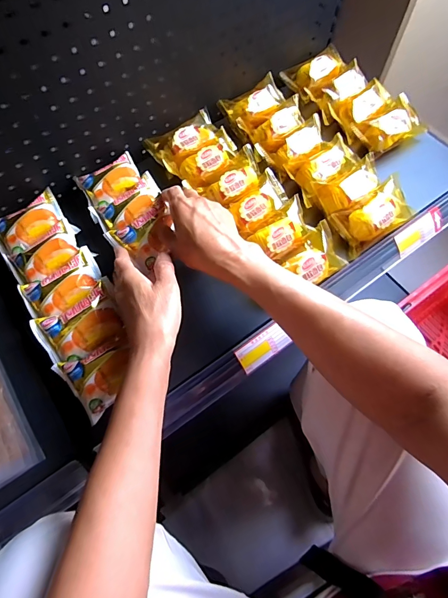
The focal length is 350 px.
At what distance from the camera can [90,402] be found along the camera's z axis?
38.8cm

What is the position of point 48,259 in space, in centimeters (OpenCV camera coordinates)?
(-22.9, -5.2, 45.4)

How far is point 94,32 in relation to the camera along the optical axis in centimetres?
39.6

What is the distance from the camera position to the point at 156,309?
0.34 metres

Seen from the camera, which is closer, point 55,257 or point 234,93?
point 55,257

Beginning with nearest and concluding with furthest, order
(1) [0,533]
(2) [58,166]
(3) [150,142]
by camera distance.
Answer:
1. (1) [0,533]
2. (2) [58,166]
3. (3) [150,142]

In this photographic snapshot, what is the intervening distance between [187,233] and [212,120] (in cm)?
29.5

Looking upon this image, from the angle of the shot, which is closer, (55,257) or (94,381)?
(94,381)

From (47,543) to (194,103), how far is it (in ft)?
1.94

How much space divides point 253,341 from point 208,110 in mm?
389

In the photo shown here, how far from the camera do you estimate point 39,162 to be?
470mm

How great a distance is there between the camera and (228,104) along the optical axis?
56.8cm

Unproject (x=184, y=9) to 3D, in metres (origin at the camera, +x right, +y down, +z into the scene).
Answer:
(-0.049, -0.358, 0.432)

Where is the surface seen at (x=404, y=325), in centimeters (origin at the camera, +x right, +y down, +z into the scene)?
(21.2, 3.1, 41.8)

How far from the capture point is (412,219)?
19.75 inches

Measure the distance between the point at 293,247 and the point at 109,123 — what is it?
0.31 metres

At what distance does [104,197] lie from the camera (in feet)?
1.65

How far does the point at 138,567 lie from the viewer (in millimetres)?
281

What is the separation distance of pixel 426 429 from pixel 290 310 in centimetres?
15.3

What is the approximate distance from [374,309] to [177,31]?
0.43 meters

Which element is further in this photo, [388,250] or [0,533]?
[388,250]

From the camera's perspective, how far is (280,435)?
0.75 meters

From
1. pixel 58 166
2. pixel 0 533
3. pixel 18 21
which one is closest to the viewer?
pixel 18 21
